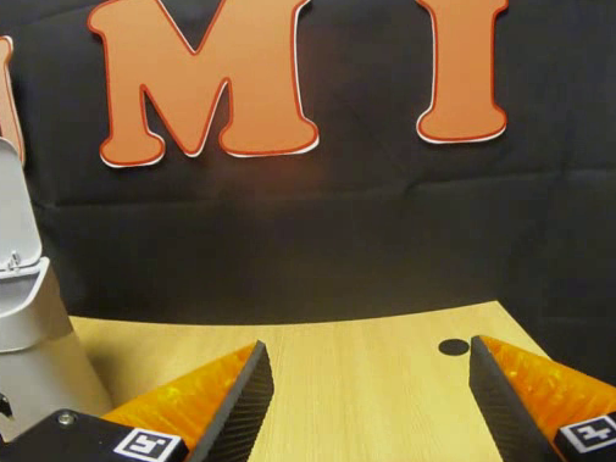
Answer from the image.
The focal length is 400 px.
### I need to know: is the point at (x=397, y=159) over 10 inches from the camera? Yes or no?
yes

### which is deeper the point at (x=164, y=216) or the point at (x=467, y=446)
the point at (x=164, y=216)

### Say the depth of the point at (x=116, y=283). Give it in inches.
~26.4 inches

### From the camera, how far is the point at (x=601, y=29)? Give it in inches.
~19.1 inches

